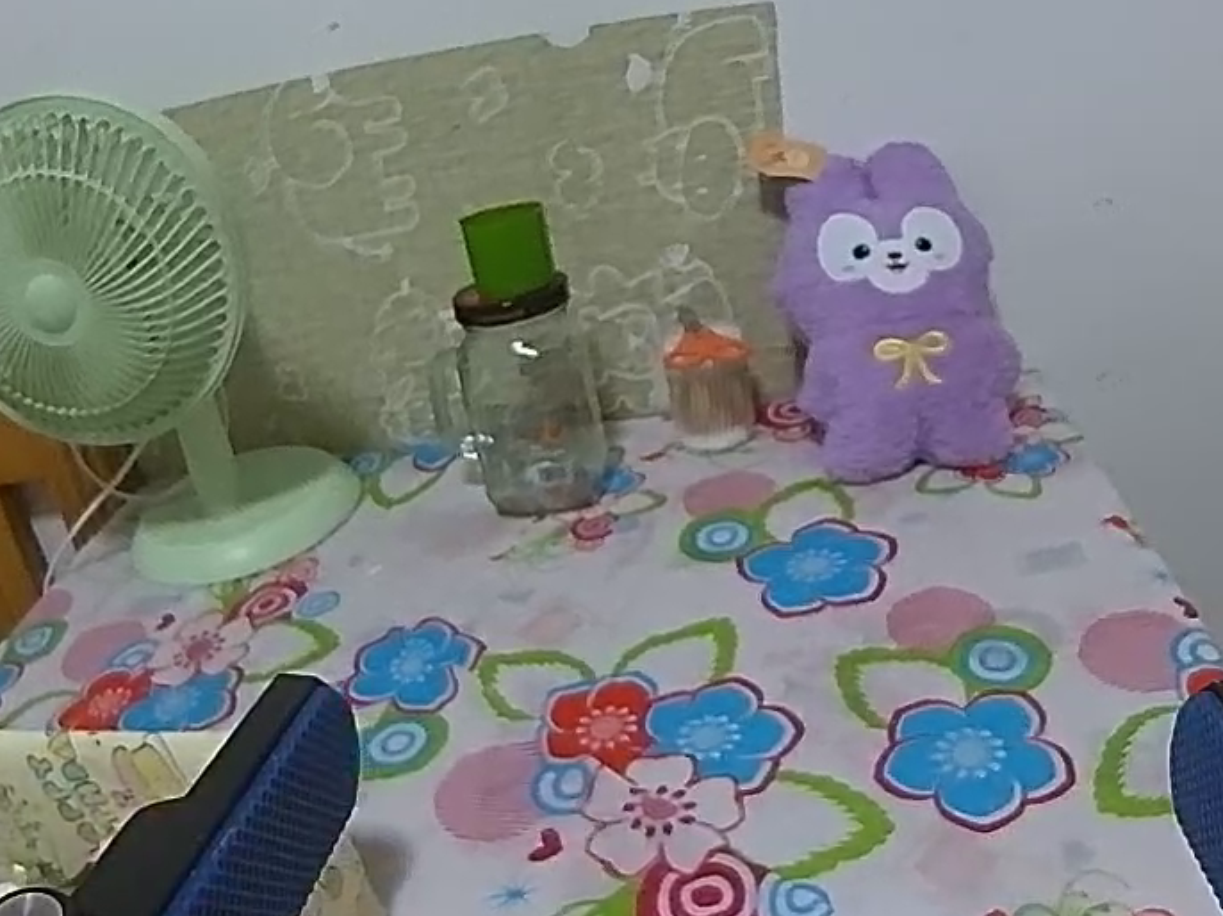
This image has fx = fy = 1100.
Can you tell whether the purple plush rabbit at column 883, row 257 is broader than 0.2 m?
A: Yes B: No
Answer: B
